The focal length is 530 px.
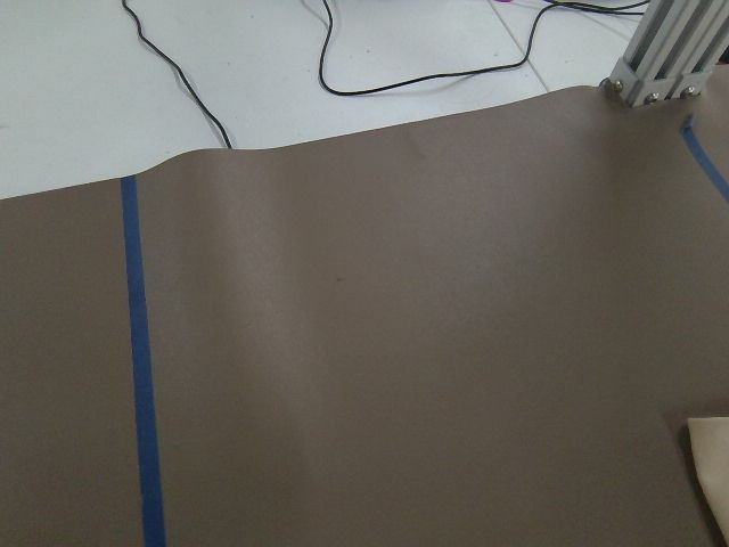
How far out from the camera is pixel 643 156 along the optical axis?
1.250ft

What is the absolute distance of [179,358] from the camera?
0.30 meters

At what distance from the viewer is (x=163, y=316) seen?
12.17 inches

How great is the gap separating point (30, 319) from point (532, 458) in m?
0.29

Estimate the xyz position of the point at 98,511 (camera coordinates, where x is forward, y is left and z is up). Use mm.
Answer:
(256, 129, -114)

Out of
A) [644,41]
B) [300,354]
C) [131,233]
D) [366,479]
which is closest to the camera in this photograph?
[366,479]

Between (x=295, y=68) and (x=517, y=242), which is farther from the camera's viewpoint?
(x=295, y=68)

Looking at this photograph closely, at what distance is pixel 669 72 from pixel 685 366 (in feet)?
0.71

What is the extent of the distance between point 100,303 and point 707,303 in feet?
1.20

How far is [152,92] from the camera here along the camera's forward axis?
556 mm

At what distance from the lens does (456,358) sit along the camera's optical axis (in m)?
0.30

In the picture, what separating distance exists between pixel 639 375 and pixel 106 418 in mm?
292

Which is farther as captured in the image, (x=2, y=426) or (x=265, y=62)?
(x=265, y=62)

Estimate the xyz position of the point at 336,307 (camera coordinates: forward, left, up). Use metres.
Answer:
(0.315, 0.017, -0.018)

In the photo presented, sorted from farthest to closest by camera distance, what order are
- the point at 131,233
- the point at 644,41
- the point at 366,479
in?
the point at 644,41 → the point at 131,233 → the point at 366,479

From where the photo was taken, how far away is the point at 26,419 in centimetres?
27.7

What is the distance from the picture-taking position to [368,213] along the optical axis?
0.35 meters

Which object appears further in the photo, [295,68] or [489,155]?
[295,68]

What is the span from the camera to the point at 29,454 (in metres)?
0.27

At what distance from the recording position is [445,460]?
0.893 feet

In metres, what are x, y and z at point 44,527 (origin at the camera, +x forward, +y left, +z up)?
(0.252, 0.154, -0.120)

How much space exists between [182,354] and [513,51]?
0.51 m

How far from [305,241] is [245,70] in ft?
1.07
